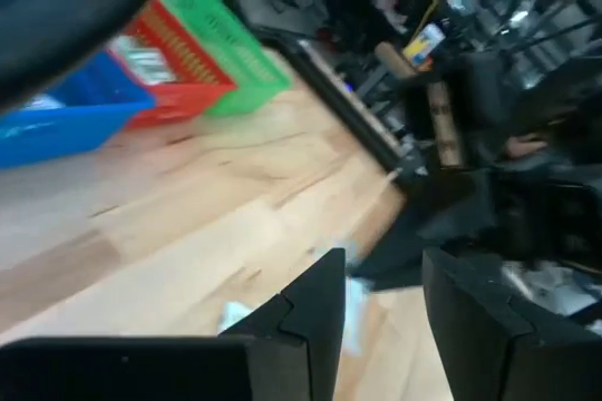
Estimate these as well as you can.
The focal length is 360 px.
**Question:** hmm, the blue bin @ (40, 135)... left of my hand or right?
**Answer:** left

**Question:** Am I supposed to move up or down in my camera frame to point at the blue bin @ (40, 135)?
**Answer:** up

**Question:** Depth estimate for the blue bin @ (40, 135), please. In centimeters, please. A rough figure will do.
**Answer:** 19

